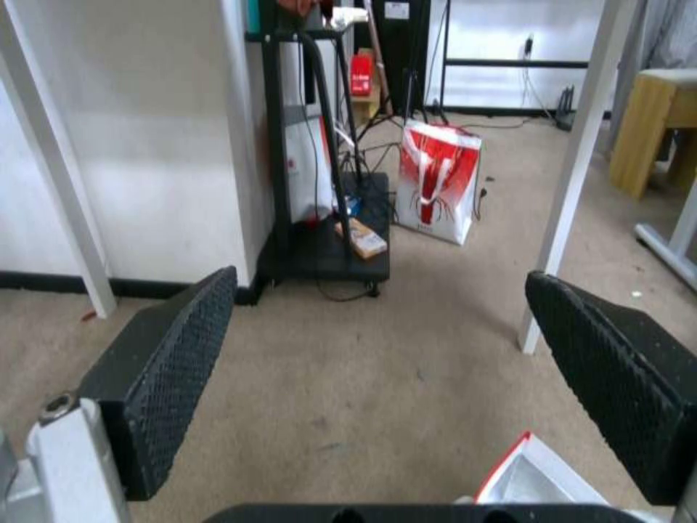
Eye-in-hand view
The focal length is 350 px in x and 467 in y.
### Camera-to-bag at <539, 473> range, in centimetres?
About 39.8 centimetres

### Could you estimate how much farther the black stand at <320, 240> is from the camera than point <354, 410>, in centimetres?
About 38.5 centimetres

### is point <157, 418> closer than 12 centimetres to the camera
Yes

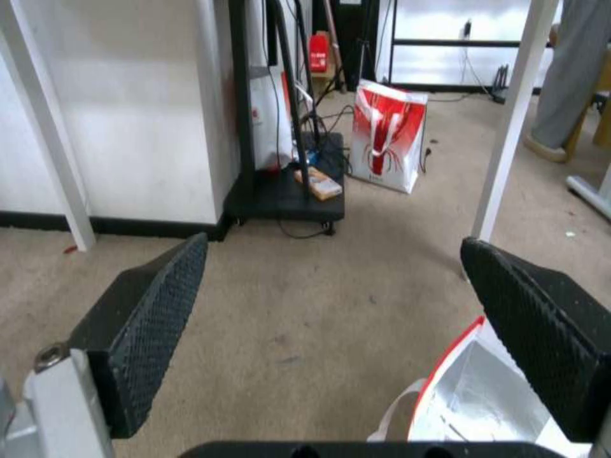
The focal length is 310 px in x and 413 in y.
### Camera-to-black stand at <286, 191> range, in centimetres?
About 113.4 centimetres

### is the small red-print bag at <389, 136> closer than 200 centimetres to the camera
Yes

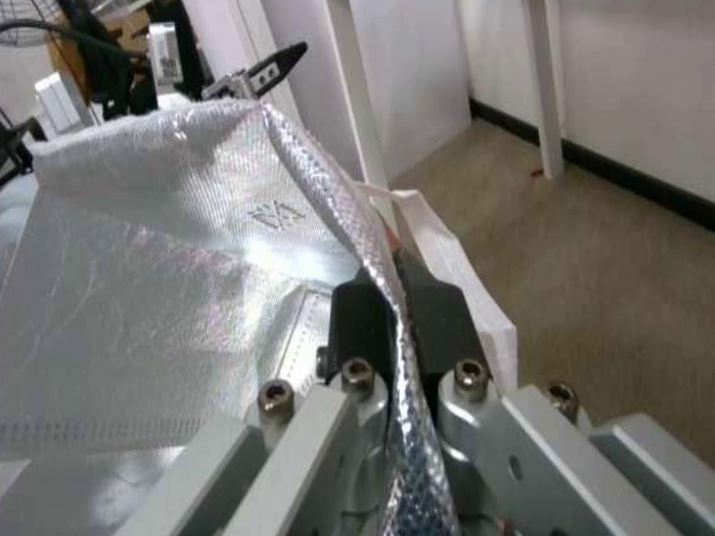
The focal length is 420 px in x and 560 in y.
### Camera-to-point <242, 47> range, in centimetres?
About 117.7 centimetres

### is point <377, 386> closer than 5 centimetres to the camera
No

